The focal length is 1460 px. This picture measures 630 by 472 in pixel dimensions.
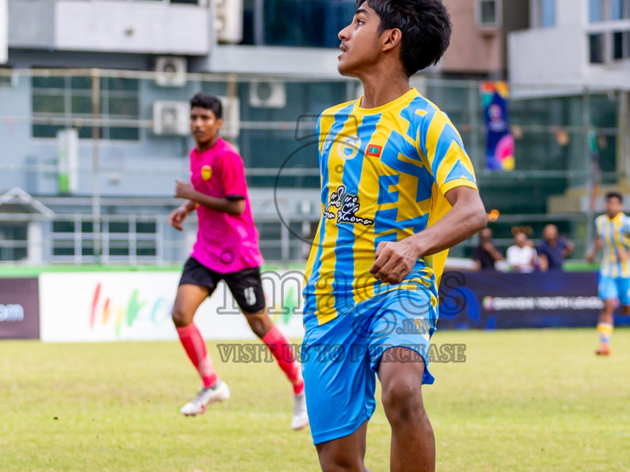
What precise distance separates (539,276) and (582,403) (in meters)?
14.1

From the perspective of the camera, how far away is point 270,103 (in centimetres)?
3500

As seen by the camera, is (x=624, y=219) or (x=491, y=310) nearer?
(x=624, y=219)

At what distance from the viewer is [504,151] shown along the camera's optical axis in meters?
35.6

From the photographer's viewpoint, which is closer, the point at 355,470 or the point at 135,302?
the point at 355,470

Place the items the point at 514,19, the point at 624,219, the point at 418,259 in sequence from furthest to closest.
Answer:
the point at 514,19 → the point at 624,219 → the point at 418,259

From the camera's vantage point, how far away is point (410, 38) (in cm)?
531

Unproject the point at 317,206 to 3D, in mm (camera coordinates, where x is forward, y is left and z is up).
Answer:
(34037, -48, 676)

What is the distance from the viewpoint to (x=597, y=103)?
122 ft

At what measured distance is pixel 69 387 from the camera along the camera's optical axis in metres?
14.7

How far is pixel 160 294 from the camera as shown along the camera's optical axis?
941 inches

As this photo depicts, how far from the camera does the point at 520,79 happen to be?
158ft

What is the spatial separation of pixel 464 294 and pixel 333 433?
2134cm

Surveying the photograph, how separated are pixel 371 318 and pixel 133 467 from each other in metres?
4.07

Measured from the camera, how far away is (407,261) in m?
4.66

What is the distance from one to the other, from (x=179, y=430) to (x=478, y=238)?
21.1m

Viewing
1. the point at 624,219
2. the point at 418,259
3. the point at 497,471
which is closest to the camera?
the point at 418,259

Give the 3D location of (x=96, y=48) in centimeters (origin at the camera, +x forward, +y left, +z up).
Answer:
(3762, 560, 480)

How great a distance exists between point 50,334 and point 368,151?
19092 millimetres

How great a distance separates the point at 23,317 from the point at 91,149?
8495 mm

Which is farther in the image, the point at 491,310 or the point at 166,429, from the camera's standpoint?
the point at 491,310

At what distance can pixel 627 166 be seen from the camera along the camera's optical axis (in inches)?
1614

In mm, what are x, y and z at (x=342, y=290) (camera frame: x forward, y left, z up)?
(5210, -99, -196)
